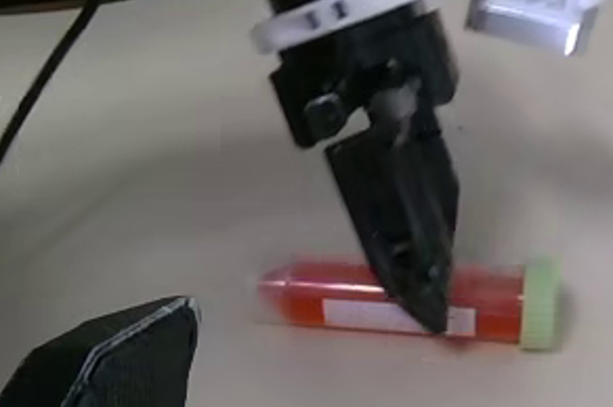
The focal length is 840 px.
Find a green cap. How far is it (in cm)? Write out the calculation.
Pixel: (540, 275)
Opposite edges: (538, 351), (542, 259)
Size in pixels = √((542 - 538)² + (351 - 259)²) = 92 px
Actual size ≈ 3.4 cm
Distance from the camera = focal length · actual size / size in pixels = 840 · 3.4 / 92 = 31.0 cm
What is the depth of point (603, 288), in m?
0.34
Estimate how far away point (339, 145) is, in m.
0.28
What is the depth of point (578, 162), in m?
0.42
